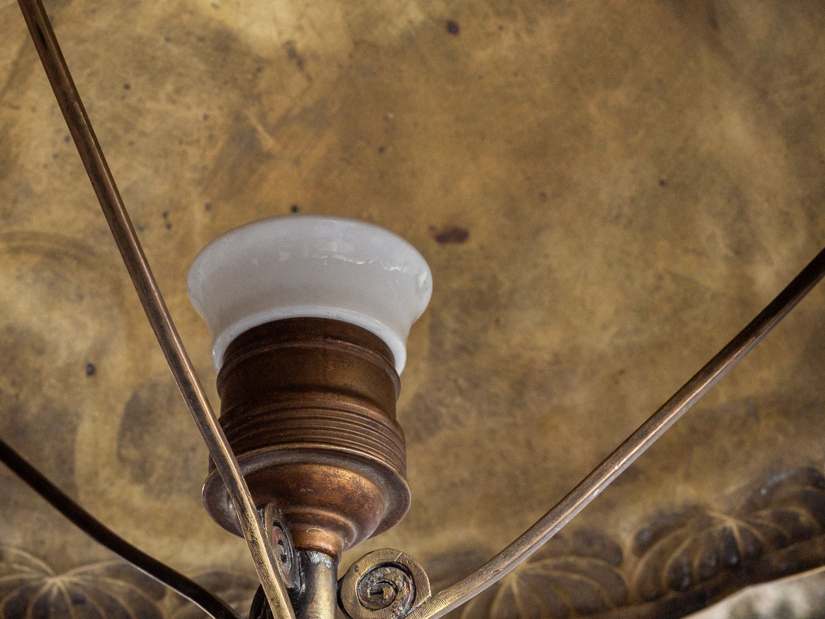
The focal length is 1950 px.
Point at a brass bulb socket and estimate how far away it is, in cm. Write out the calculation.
Position in the image: (314, 431)
Endpoints: (282, 321), (346, 547)
Span in the image = sqrt((346 - 282)**2 + (547 - 321)**2) = 235 px
True span ~ 4.8 cm
Distance = focal length * true span / span in the image = 1950 * 4.8 / 235 = 39.8 cm
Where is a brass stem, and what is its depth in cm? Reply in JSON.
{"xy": [318, 611], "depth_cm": 39.4}
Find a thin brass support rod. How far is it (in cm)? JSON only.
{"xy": [102, 530], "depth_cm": 45.2}
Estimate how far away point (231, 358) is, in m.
0.418
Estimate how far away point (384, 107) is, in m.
0.468
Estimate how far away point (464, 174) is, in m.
0.473
